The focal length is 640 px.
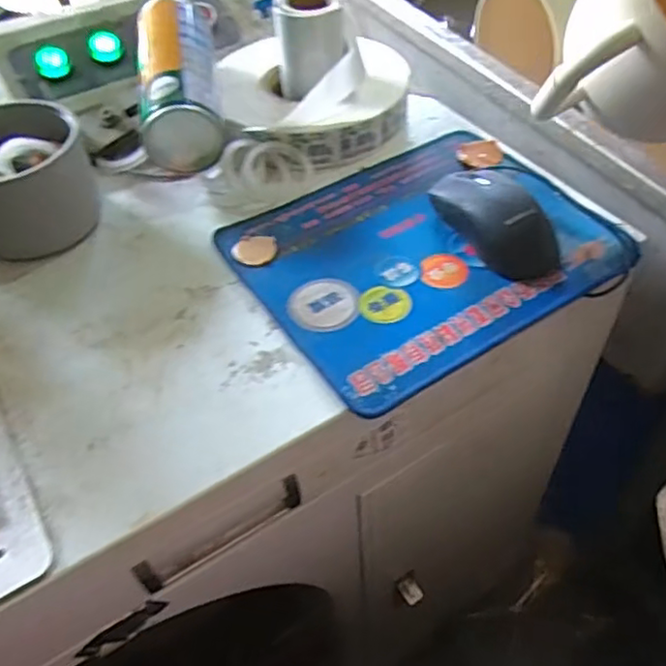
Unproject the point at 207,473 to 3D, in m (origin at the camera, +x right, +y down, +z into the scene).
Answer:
(-0.072, 0.081, 0.373)

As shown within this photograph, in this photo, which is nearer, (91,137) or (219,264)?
(219,264)

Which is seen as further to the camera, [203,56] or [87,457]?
[203,56]

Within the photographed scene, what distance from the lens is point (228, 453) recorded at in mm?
380

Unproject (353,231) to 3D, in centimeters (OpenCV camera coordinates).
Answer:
(1.6, -7.9, 50.1)

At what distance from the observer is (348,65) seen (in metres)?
0.538

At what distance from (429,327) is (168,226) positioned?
0.232 m

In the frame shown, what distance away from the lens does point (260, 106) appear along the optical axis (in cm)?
57.9

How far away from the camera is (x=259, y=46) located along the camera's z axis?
2.132ft

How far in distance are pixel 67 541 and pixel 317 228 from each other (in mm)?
281

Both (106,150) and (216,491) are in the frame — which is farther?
(106,150)

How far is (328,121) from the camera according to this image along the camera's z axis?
543 millimetres

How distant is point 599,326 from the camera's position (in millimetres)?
541

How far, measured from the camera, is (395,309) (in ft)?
1.453

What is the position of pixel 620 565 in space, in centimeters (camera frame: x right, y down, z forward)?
(40.0, 32.5, 88.4)

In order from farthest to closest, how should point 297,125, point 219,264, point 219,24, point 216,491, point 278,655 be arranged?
point 278,655
point 219,24
point 297,125
point 219,264
point 216,491

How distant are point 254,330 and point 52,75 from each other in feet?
1.147

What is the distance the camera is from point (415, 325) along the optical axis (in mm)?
433

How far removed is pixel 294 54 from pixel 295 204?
0.137 meters

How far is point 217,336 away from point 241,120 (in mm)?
219

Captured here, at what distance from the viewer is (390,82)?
0.575 metres

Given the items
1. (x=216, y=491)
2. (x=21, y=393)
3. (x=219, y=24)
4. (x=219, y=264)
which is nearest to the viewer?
(x=216, y=491)

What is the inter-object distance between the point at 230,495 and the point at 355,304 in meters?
0.154
